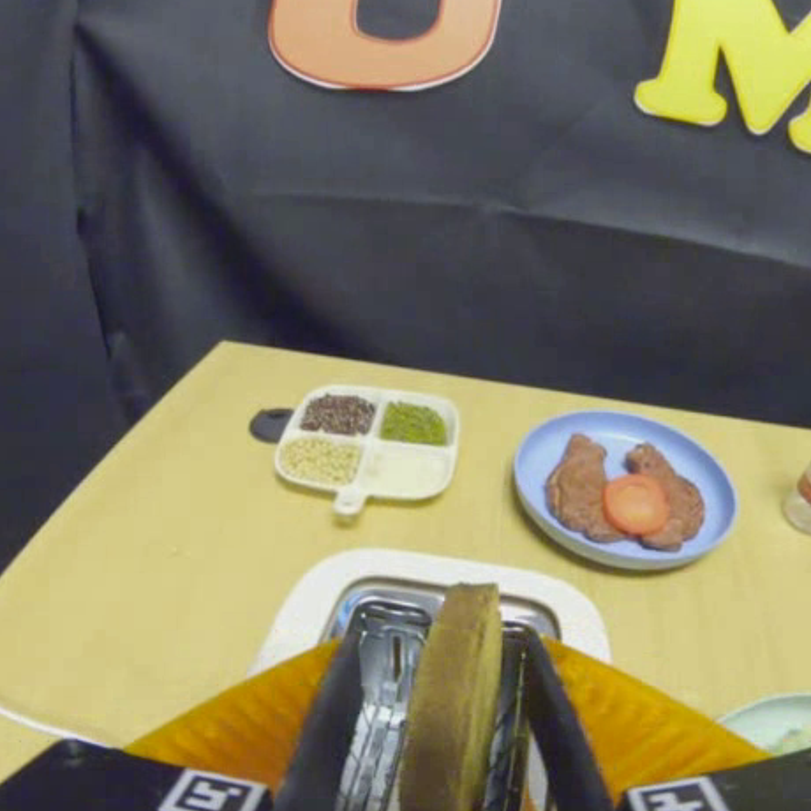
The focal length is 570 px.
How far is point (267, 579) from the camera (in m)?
0.368
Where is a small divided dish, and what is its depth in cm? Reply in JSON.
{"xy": [339, 453], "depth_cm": 48.0}
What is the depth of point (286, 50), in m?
0.524
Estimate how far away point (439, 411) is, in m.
0.560
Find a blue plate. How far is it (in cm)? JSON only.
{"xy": [621, 431], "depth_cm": 56.0}
